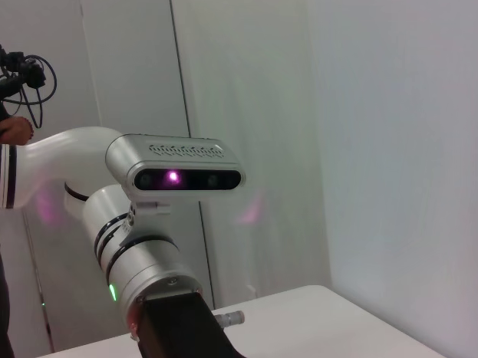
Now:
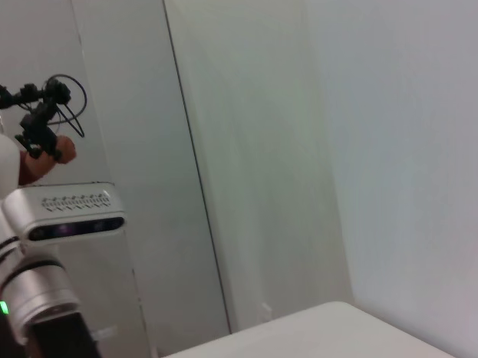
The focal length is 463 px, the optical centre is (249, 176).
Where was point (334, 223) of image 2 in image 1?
[319, 212]
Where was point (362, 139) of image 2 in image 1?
[349, 136]
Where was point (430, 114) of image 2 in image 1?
[411, 118]
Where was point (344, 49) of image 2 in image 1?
[337, 49]
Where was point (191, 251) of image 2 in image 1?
[181, 231]
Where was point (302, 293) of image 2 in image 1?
[285, 276]
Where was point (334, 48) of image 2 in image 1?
[329, 47]
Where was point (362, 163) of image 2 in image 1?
[347, 158]
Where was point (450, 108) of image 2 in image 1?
[429, 114]
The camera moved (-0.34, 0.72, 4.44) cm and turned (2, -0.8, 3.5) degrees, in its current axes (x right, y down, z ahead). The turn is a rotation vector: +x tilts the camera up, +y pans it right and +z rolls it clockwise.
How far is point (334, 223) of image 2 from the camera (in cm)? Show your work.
In image 1: (319, 212)
Lens distortion: small
Without the rotation = (319, 212) rotated by (-2, 0.8, -3.5) degrees = (328, 224)
Disparity in x = 328 - 334 = -6 px, too small to triangulate
Estimated depth ≈ 94.0 cm
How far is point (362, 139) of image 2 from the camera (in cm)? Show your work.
In image 1: (349, 136)
Lens distortion: small
Without the rotation = (349, 136) rotated by (-2, 0.8, -3.5) degrees = (353, 146)
Disparity in x = 353 - 362 = -9 px, too small to triangulate
Estimated depth ≈ 72.4 cm
